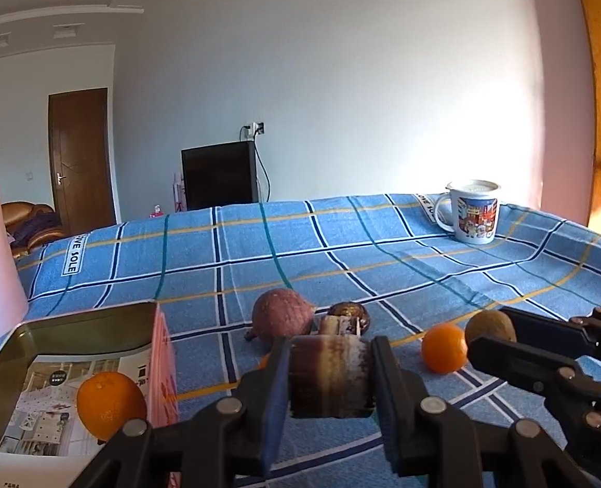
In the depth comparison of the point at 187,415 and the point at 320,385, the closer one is the point at 320,385.
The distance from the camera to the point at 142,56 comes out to 271.6 centimeters.
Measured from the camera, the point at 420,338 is 24.1 centimeters away.
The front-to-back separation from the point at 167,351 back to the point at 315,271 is 19.3 centimeters.
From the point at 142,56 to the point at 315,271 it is 359.7 centimeters.
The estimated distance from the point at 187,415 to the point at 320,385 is 12.4 centimeters.
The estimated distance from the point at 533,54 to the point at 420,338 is 123.9 centimeters.
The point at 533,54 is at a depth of 79.3 centimeters.
